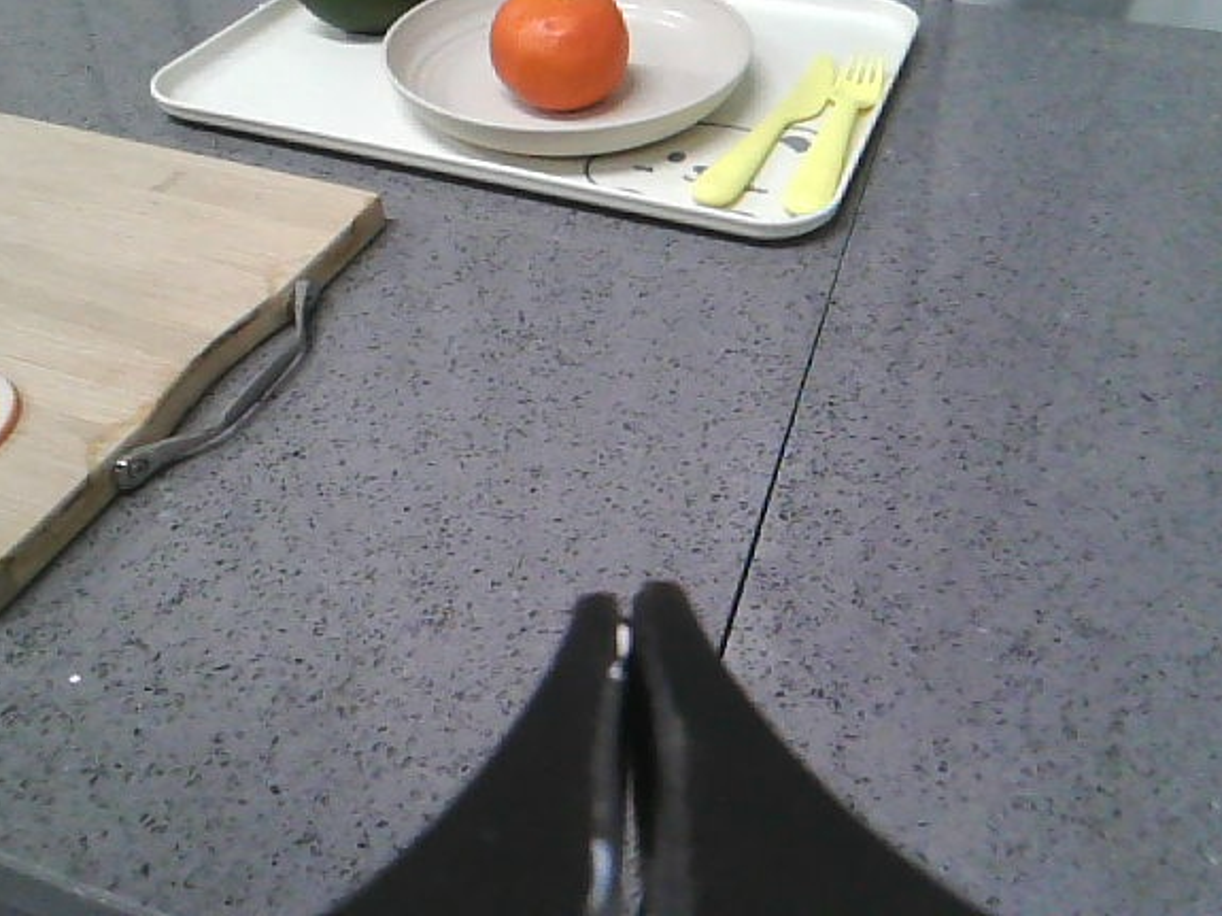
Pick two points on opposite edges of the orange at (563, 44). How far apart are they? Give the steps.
True span ≈ 7.0 cm
Edges: (490, 32), (627, 55)
Span in pixels = √((627 − 490)² + (55 − 32)²) = 139 px
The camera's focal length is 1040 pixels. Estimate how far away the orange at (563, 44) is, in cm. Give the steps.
Distance = focal length × true span ÷ span in pixels = 1040 × 7.0 ÷ 139 = 52.4 cm
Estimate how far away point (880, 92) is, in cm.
56.1
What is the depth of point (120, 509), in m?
0.355
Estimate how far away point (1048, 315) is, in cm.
43.0
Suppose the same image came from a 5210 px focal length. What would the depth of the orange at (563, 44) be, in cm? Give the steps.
Distance = focal length × true span ÷ span in pixels = 5210 × 7.0 ÷ 139 = 262.4 cm
